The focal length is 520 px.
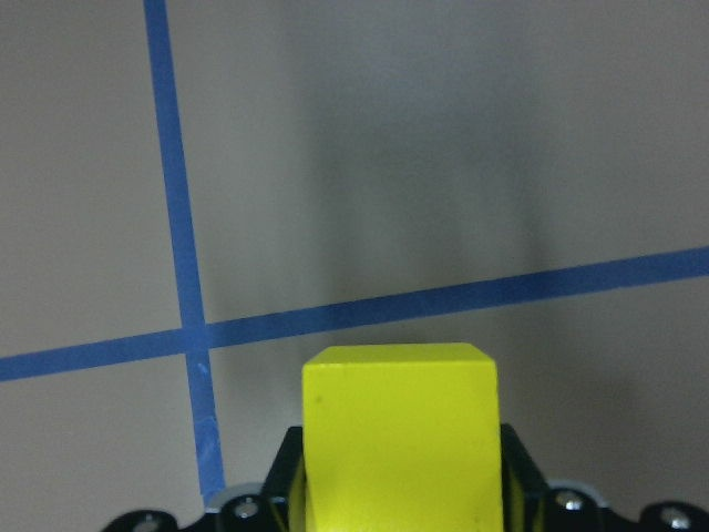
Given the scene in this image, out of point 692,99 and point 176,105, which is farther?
point 176,105

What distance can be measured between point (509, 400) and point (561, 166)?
93 mm

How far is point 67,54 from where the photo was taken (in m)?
0.23

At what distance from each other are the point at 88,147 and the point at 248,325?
0.354ft

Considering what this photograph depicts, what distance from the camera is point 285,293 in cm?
21.5

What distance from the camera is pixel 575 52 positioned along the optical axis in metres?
0.20

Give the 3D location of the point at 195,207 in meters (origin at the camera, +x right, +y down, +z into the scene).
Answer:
(-0.072, -0.025, 0.221)

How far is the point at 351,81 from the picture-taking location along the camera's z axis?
0.21 meters

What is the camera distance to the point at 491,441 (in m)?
0.14

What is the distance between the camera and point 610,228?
198mm

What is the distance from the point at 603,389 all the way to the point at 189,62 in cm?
21.5

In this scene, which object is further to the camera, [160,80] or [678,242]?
[160,80]

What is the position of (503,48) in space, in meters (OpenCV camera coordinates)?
(0.055, -0.086, 0.205)

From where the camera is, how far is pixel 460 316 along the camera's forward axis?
0.20 m

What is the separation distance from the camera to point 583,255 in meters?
0.20

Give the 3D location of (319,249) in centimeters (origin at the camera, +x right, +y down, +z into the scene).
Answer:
(-1.8, -0.6, 21.4)

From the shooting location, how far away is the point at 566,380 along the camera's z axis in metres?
0.20

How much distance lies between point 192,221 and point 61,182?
0.07m

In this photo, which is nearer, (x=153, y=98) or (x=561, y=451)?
(x=561, y=451)

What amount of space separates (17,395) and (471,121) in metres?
0.23
